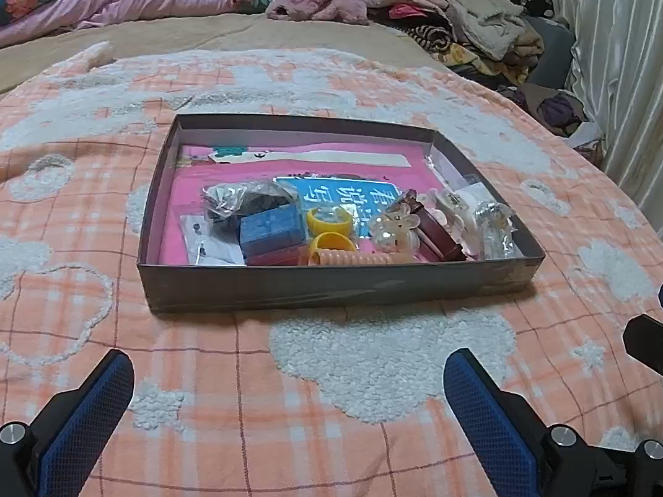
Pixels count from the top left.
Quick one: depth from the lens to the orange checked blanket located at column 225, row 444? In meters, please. 0.178 m.
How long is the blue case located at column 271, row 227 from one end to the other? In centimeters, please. 4.6 cm.
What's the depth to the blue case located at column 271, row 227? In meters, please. 0.255 m.
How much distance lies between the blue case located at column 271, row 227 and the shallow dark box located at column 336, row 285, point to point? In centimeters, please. 5.9 cm.
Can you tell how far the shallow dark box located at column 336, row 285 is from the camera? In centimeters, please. 23.4 cm.
